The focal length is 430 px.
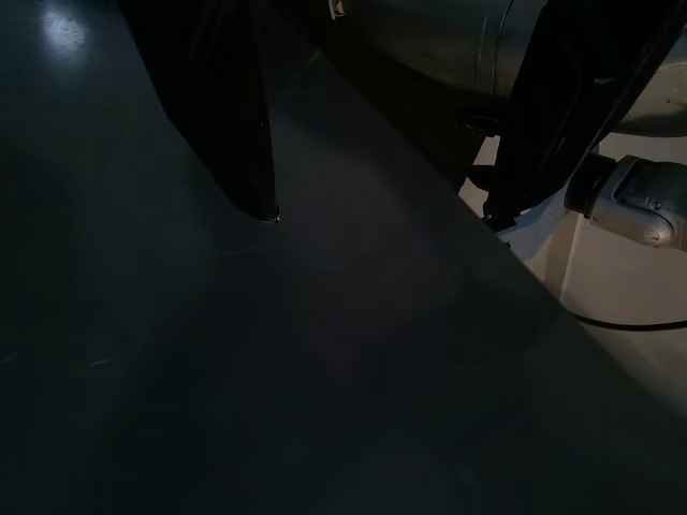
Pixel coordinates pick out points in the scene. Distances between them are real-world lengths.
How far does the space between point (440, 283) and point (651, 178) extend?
0.302m

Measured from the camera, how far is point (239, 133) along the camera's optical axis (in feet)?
0.299

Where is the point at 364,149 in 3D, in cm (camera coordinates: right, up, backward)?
(0.7, 4.2, -15.5)

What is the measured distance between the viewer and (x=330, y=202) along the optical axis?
0.137 metres

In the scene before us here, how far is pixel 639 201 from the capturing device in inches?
12.86

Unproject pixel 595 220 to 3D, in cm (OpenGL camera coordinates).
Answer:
(20.8, 3.8, -35.5)

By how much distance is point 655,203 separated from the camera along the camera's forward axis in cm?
32.0

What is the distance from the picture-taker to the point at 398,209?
0.443 ft

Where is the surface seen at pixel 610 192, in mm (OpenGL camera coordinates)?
(211, 58, -340)

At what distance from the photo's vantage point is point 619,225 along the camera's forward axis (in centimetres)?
33.9

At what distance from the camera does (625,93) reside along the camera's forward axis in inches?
2.90

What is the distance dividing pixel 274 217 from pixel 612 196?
0.334m

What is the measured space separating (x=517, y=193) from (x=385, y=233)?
0.039m

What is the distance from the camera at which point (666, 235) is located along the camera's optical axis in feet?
1.038

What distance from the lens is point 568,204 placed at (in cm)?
36.8

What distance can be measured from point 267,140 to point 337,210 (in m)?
0.048
